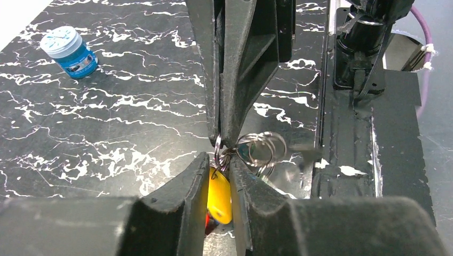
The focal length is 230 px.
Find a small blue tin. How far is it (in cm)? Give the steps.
Pixel: (63, 45)
Edge pixels: (58, 64), (82, 40)
Apparent size = sqrt((82 - 58)**2 + (64 - 40)**2) = 34 px
Real size ~ 6.1 cm
Distance = focal length * real size / apparent size = 230 * 6.1 / 34 = 41.3 cm
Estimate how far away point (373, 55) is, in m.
0.363
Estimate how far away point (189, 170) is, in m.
0.109
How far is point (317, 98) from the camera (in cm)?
34.6
